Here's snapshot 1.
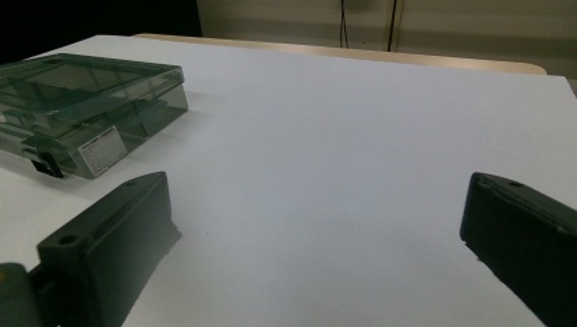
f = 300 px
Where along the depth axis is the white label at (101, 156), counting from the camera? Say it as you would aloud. Twenty-four centimetres.
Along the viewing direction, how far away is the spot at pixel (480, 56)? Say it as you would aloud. One hundred thirty-three centimetres.
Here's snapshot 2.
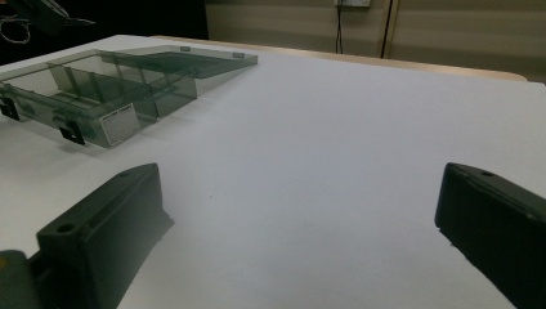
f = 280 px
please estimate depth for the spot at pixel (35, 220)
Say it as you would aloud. Nineteen centimetres.
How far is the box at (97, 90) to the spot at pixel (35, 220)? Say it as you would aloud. Nineteen centimetres.
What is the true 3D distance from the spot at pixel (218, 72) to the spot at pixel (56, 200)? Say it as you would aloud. Twenty-six centimetres.
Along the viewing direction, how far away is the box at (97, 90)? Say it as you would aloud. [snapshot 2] Thirty-three centimetres.
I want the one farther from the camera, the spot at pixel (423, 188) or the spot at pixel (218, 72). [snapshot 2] The spot at pixel (218, 72).
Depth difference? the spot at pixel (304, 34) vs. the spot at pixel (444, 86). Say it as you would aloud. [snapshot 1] One hundred twenty-three centimetres.
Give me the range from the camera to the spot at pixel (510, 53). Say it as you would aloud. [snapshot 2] One hundred twenty-three centimetres.
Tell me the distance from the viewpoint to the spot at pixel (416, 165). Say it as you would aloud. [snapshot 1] Twenty-three centimetres.
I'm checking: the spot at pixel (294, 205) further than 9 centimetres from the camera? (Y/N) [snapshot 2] Y.
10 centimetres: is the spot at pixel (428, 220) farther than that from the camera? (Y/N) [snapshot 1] Y.
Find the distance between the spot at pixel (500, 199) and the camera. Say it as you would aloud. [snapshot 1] Eight centimetres.
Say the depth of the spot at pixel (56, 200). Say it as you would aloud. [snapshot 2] Twenty-one centimetres.
